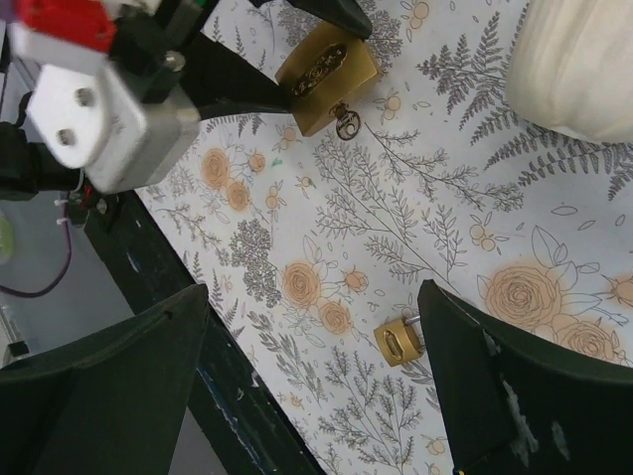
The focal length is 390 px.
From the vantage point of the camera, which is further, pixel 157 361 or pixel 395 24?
pixel 395 24

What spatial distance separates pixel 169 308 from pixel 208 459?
1.365 ft

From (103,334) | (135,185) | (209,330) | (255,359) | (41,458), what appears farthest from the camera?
(209,330)

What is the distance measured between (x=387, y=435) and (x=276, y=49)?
0.327 m

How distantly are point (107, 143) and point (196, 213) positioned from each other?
0.293 metres

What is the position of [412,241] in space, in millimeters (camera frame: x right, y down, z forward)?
(68, 3, 275)

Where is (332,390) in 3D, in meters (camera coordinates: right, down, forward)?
(0.013, 0.130, 0.330)

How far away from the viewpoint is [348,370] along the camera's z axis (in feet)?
1.045

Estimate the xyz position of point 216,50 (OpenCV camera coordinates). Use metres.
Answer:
(-0.062, -0.116, 0.242)

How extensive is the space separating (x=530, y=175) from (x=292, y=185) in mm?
179

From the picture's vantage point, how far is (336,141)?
303 mm

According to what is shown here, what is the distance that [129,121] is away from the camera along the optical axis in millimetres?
115

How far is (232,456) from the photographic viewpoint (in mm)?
417

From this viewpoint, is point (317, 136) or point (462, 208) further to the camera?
point (317, 136)

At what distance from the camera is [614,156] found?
0.205 meters

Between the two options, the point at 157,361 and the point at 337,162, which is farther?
the point at 337,162

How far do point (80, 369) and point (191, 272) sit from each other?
0.365 metres

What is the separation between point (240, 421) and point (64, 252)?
0.416m

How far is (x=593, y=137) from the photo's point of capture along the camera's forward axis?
16.7 centimetres

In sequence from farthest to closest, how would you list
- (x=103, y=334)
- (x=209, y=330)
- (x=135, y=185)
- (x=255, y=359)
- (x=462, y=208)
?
(x=209, y=330) → (x=255, y=359) → (x=462, y=208) → (x=135, y=185) → (x=103, y=334)

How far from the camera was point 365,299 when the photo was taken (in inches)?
11.91

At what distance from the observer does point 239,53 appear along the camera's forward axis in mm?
351

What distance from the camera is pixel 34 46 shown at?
0.109 metres
